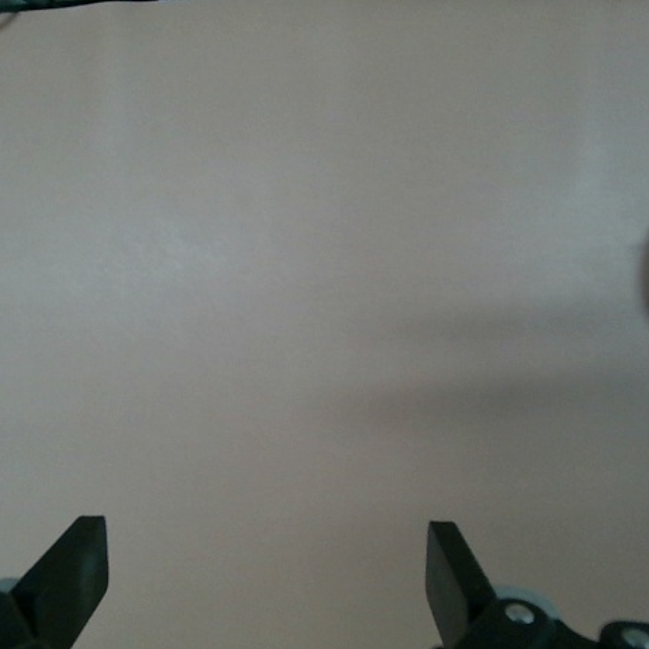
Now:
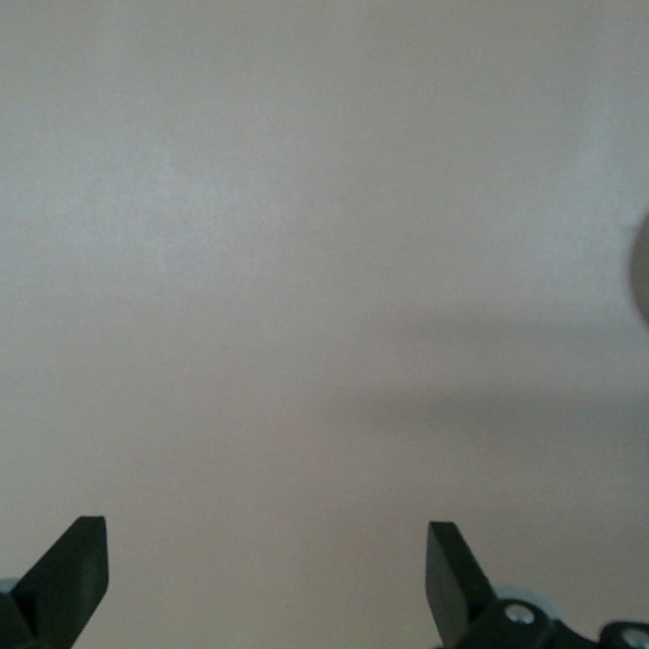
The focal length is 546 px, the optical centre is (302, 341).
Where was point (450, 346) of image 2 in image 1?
[472, 382]
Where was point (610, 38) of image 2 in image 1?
[591, 68]
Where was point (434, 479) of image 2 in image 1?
[472, 517]
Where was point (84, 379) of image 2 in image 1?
[113, 454]
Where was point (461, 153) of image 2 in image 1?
[460, 193]
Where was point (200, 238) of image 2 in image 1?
[213, 303]
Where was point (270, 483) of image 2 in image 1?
[308, 538]
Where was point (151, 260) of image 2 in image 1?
[167, 330]
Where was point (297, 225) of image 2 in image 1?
[307, 280]
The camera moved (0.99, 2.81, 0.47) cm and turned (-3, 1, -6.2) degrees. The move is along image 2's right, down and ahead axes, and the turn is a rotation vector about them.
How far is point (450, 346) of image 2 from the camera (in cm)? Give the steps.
Same point in image 1: (472, 382)
Lens distortion: small
With the camera's turn undone = (472, 382) rotated by (3, -1, 6.2) degrees = (457, 371)
Parallax in y = 371 − 346 = 25 px
Pixels from centre = 371 − 341 = 30 px
Depth = (focal length × move down − pixels from centre × move ahead) ÷ parallax = (546 × 2.81 − 30 × 0.47) ÷ 25 = (1534.26 − 14.1) ÷ 25 = 1520.16 ÷ 25 = 60.8 cm
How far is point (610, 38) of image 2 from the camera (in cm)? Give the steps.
Same point in image 1: (591, 68)
Lens distortion: small
With the camera's turn undone = (591, 68) rotated by (3, -1, 6.2) degrees = (616, 68)
Parallax in y = 68 − 38 = 30 px
Pixels from centre = 68 − 341 = -273 px
Depth = (focal length × move down − pixels from centre × move ahead) ÷ parallax = (546 × 2.81 − (-273) × 0.47) ÷ 30 = (1534.26 − (-128.31)) ÷ 30 = 1662.57 ÷ 30 = 55.4 cm
